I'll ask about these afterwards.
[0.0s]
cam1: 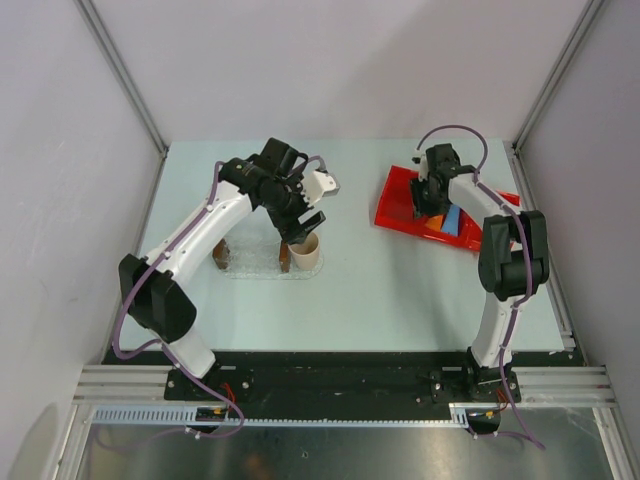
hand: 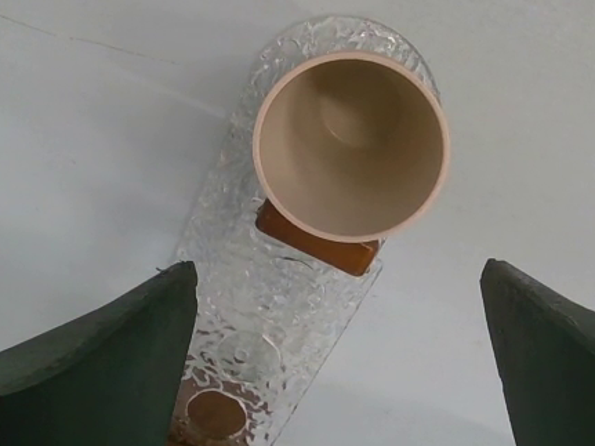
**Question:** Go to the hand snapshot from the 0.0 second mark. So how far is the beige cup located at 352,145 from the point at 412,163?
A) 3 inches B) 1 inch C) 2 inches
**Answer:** A) 3 inches

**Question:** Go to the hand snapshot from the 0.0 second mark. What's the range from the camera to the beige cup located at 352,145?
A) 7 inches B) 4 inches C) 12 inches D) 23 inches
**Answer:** C) 12 inches

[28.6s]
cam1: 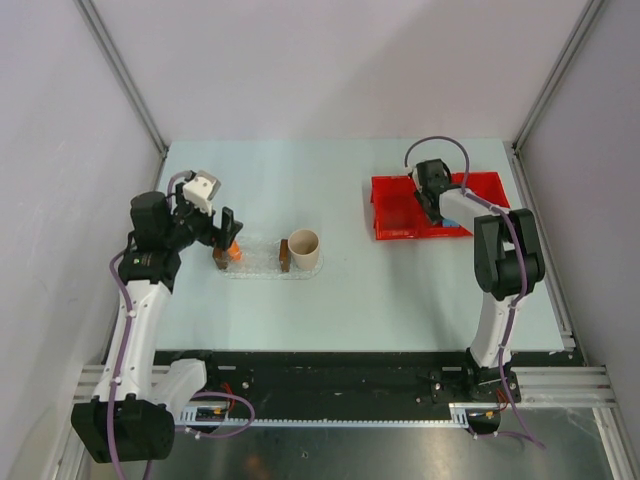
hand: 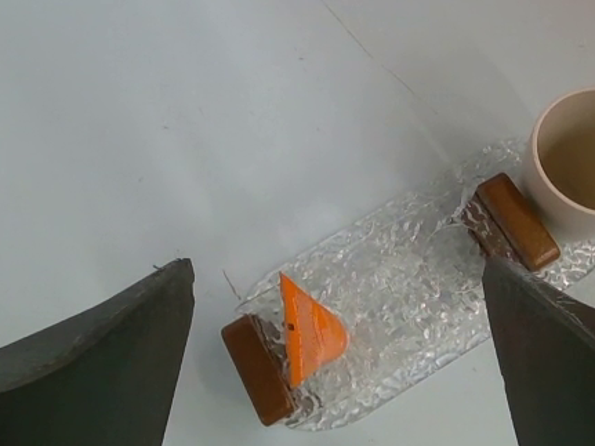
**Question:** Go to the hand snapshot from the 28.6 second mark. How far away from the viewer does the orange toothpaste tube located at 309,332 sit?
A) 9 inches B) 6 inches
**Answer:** A) 9 inches

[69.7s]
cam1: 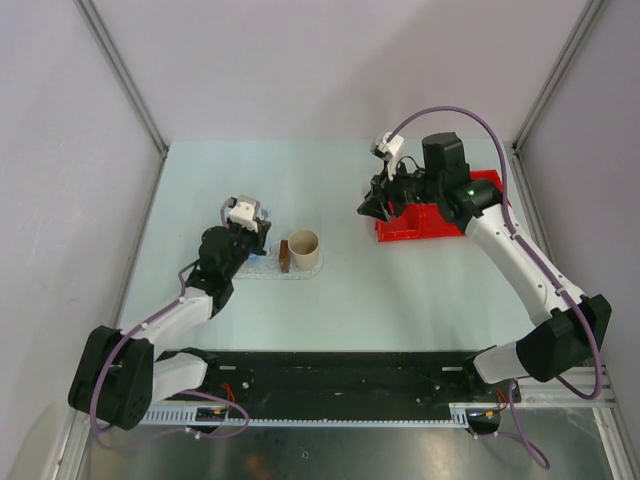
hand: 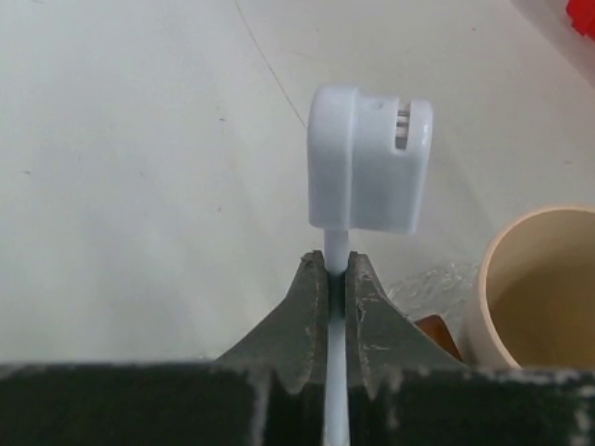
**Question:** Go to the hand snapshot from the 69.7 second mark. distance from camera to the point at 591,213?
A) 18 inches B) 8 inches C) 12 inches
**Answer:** B) 8 inches

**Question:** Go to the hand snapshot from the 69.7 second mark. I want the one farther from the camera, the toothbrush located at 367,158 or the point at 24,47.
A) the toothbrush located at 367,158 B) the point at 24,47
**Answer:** B) the point at 24,47

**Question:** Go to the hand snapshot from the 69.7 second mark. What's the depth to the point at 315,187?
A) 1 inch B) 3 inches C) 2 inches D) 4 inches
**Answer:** D) 4 inches

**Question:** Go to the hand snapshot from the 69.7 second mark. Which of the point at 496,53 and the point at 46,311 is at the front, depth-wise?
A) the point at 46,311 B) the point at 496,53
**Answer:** A) the point at 46,311

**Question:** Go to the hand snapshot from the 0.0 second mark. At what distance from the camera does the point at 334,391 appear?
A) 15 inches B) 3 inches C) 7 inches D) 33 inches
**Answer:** A) 15 inches

